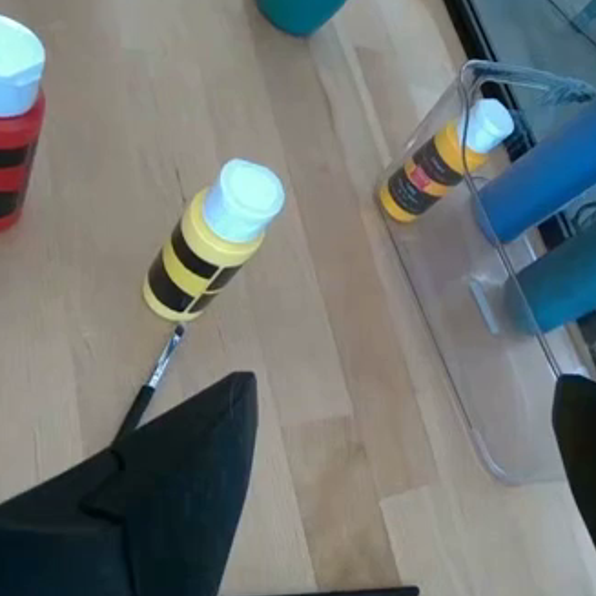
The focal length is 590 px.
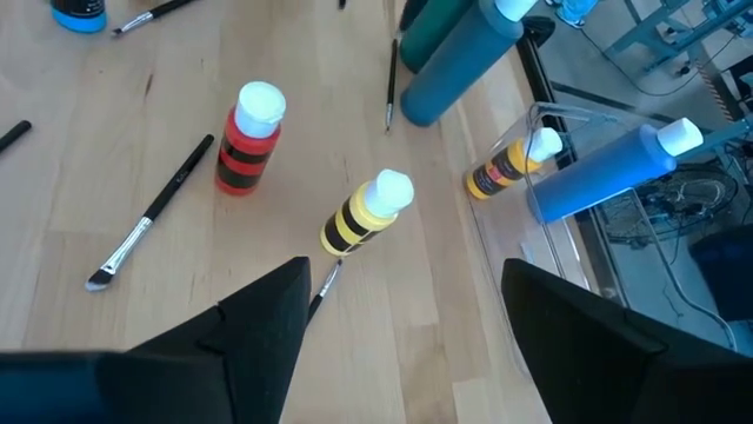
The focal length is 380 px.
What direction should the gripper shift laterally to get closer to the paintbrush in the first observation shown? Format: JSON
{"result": "left"}
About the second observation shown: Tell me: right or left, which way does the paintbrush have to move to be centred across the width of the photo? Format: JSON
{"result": "right"}
